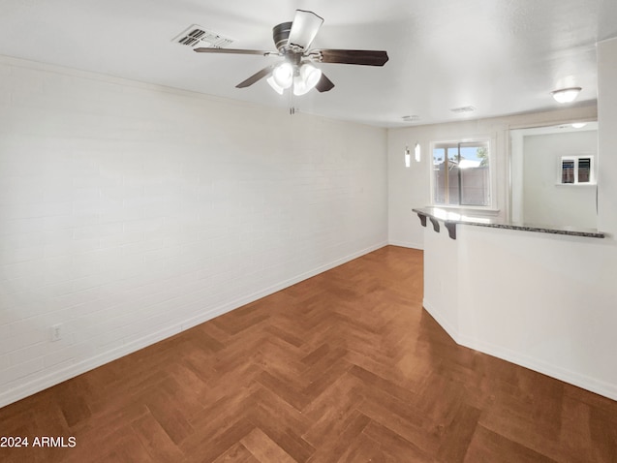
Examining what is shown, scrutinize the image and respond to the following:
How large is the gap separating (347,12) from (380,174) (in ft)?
16.2

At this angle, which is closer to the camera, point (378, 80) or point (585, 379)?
point (585, 379)

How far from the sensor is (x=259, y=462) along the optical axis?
5.65 feet

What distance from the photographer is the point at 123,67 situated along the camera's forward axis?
244cm

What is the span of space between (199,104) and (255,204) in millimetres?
1298

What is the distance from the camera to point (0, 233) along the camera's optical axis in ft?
7.20

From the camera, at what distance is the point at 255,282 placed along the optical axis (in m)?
4.00

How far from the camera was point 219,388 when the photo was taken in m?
2.34

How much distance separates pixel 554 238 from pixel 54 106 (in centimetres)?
395

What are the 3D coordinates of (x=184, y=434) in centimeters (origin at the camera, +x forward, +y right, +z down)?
(193, -78, 128)

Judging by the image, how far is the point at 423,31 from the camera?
192 centimetres

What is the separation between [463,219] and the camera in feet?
9.05

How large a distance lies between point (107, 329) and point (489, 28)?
3.73 metres

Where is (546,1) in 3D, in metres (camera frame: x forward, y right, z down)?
(1.61, 1.26, -1.22)

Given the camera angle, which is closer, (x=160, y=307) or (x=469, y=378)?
(x=469, y=378)

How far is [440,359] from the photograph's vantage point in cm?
262

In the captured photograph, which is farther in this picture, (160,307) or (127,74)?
(160,307)

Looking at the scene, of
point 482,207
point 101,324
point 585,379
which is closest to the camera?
point 585,379

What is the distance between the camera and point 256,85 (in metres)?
3.03

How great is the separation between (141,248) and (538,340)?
3.53m

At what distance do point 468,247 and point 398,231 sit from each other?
3.99 m

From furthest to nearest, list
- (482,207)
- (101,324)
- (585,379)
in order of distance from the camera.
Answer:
1. (482,207)
2. (101,324)
3. (585,379)

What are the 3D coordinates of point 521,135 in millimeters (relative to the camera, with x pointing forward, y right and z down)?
(5969, 4171, -1884)
